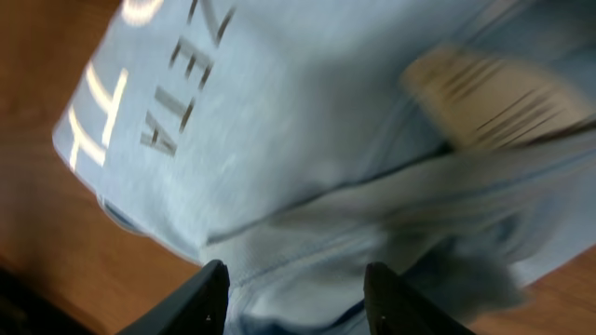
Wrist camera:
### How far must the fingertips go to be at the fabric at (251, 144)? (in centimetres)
4.5

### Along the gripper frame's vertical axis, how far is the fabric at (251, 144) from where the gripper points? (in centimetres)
up: 3.5

